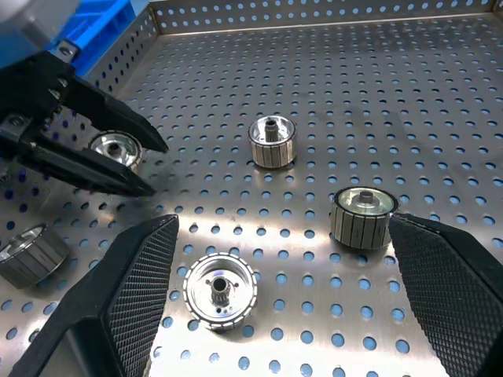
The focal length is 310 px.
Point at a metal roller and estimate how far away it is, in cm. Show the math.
Pixel: (271, 133)
Opposite edges: (250, 142), (296, 141)
Apparent span = √((296 - 250)² + (142 - 141)²) = 46 px
True span ≈ 3.6 cm
Depth = focal length × true span / apparent span = 310 × 3.6 / 46 = 24.3 cm
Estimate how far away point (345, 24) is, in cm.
42.0
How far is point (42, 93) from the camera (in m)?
0.174
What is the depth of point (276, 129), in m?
0.246
